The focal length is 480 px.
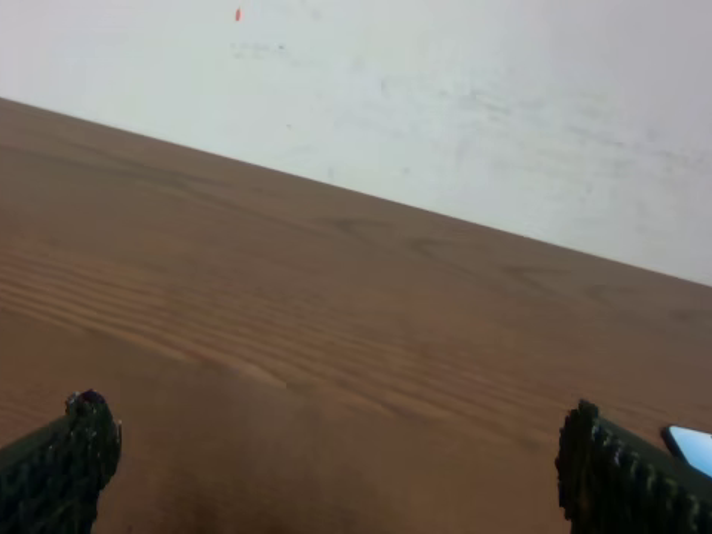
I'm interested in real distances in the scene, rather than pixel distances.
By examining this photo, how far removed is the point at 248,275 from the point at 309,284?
0.177 ft

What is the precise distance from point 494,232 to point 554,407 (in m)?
0.290

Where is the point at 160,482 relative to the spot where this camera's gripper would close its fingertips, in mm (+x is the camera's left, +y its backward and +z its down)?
(98, -152, 79)

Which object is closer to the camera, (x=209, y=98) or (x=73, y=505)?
(x=73, y=505)

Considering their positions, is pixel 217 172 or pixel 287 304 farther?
pixel 217 172

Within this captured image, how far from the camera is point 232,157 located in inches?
24.30

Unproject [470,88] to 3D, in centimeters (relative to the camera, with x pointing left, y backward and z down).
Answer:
(-13.0, -55.0, -20.2)

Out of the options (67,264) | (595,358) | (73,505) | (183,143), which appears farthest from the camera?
(183,143)

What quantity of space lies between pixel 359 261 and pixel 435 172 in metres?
0.190

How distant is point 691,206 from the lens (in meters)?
0.594

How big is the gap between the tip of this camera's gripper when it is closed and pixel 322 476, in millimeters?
199

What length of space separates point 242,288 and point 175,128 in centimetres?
31.3

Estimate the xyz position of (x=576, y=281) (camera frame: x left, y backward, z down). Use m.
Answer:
(-0.253, -0.562, 0.016)

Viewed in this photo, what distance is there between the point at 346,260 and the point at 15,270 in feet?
0.913

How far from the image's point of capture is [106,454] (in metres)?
0.096

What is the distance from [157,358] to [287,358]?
0.288 feet

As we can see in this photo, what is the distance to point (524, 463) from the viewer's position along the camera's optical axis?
0.319 metres

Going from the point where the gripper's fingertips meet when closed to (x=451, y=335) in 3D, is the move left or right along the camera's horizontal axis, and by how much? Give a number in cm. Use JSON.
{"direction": "right", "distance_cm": 8.6}

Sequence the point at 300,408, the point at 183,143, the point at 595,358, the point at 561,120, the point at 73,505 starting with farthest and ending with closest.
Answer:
the point at 183,143 → the point at 561,120 → the point at 595,358 → the point at 300,408 → the point at 73,505

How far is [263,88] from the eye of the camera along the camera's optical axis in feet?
1.874

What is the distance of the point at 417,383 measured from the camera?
1.170 ft

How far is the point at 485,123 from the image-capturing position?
0.567m

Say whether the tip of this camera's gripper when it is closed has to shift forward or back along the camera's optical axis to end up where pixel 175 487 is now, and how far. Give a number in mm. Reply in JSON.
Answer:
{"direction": "forward", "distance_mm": 152}

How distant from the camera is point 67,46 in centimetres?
56.7

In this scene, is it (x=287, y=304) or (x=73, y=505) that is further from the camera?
(x=287, y=304)

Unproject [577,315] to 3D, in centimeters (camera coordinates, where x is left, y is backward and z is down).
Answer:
(-22.5, -49.8, 4.9)

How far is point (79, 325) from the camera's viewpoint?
32.2cm
